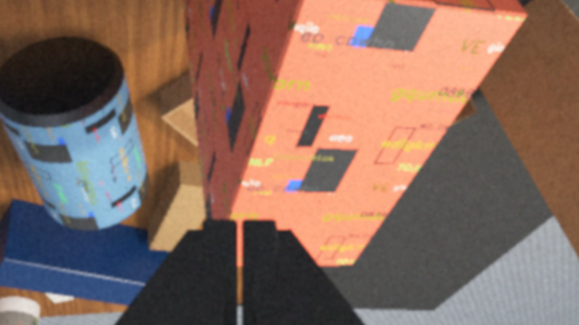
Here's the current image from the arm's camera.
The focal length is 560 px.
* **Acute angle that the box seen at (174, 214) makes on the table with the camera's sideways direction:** 64 degrees
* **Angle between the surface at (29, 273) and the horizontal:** 1 degree
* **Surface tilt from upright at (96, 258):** 0 degrees
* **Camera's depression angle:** 38 degrees
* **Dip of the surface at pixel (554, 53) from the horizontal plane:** 90 degrees
